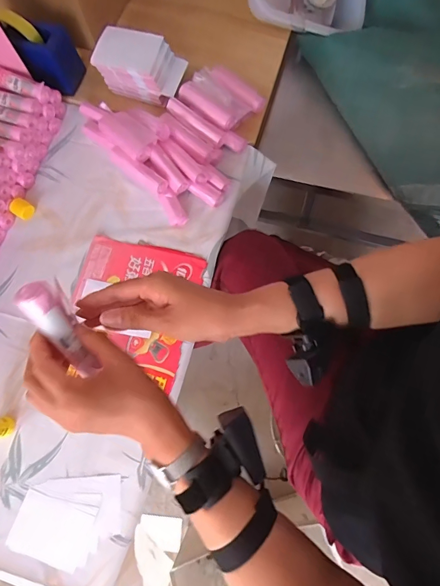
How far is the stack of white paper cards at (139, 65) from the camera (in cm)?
69.6
